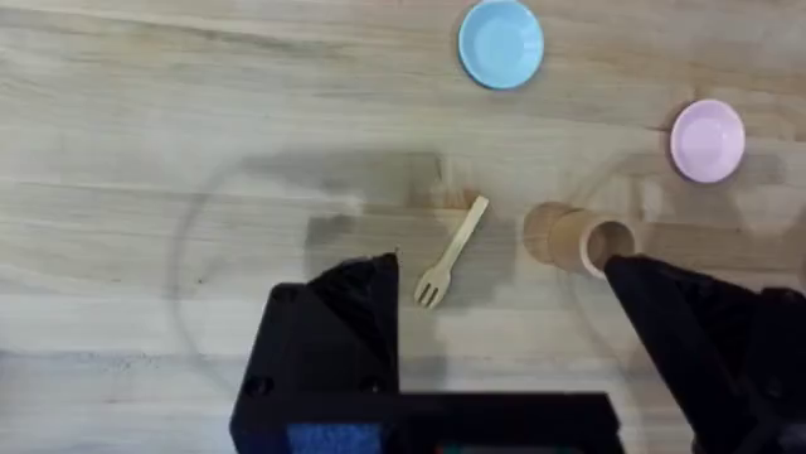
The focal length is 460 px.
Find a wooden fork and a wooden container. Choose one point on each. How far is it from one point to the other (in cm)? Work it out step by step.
Wooden fork: at (452, 254), depth ≈ 42.8 cm
Wooden container: at (578, 237), depth ≈ 38.9 cm
Offset across the image ≈ 10.4 cm
Depth offset = 42.8 − 38.9 = 3.9 cm
Total distance = √(offset across the image² + depth offset²) = √(10.4² + 3.9²) = 11.1 cm
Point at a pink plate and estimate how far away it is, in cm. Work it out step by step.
Location: (705, 140)
Opposite edges: (707, 100), (707, 182)
Size in the image = 182 − 100 = 82 px
Physical size ≈ 7.9 cm
Distance = focal length × physical size / size in the image = 460 × 7.9 / 82 = 44.3 cm
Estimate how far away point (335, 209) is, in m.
0.412
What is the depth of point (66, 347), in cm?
38.7
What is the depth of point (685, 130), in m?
0.448
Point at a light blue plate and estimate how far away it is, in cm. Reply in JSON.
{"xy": [503, 44], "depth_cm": 42.0}
